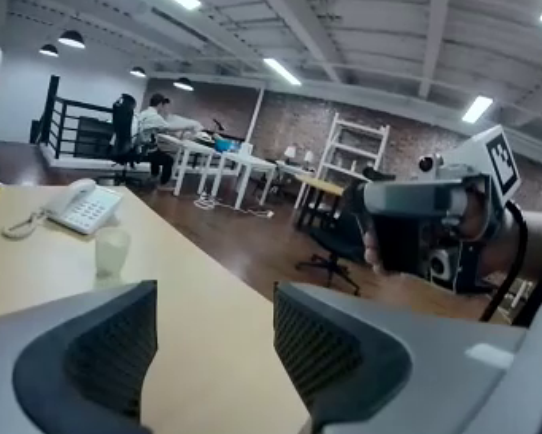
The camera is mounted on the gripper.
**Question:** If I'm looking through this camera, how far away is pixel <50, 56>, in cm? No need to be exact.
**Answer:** 297cm.

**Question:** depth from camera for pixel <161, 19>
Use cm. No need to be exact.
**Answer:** 290cm.

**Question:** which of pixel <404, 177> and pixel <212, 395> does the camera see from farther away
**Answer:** Pixel <404, 177>.

